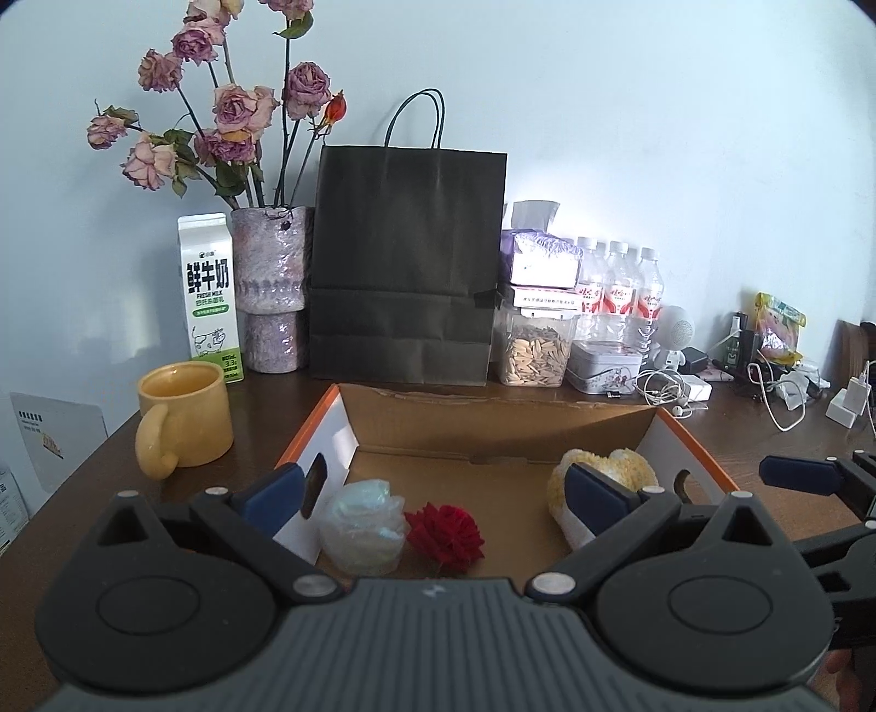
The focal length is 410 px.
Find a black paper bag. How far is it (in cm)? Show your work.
Position in the image: (408, 269)
Edges: (314, 229), (499, 243)
Span in the image = sqrt((499 - 314)^2 + (243 - 229)^2) = 186 px
True span ≈ 24.7 cm
Distance from the camera = focal length * true span / span in the image = 410 * 24.7 / 186 = 54.4 cm
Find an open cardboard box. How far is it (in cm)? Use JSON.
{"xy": [493, 417], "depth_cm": 38.3}
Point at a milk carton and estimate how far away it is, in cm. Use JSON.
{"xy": [211, 299], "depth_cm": 47.4}
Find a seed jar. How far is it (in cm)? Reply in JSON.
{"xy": [534, 351], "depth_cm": 57.1}
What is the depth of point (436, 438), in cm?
39.1
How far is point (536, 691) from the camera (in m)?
0.037
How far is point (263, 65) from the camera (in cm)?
49.5
